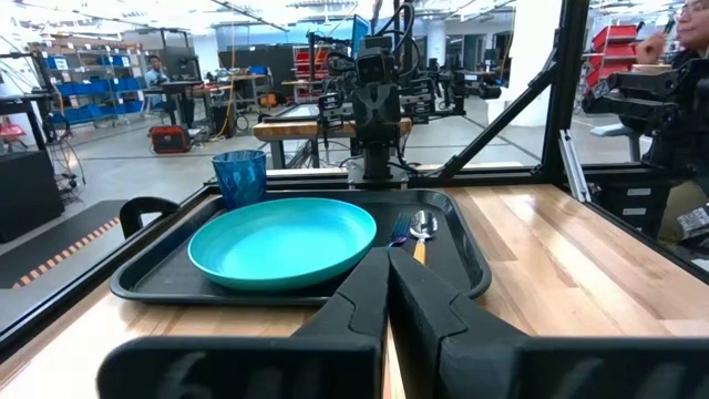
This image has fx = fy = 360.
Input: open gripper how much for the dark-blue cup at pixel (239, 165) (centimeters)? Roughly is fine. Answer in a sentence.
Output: A gripper closing on the dark-blue cup at pixel (239, 165) needs an opening of about 8 cm.
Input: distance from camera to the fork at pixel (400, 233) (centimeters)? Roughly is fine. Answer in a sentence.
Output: From the lens, the fork at pixel (400, 233) is about 56 cm away.
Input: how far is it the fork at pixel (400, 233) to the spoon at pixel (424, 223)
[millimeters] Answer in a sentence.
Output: The straight-line distance between the fork at pixel (400, 233) and the spoon at pixel (424, 223) is 54 mm.
